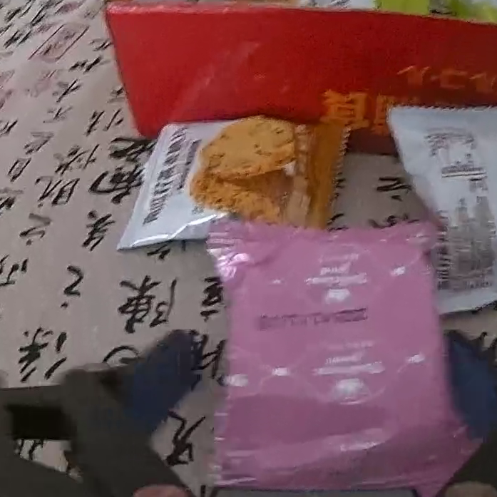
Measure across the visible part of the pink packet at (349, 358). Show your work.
True span ≈ 5.8 cm
Endpoints: (227, 363), (445, 355)
Apparent span = √((445 - 227)² + (363 - 355)²) = 218 px
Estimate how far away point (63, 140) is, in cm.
23.8
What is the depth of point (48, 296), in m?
0.18
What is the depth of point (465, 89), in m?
0.20
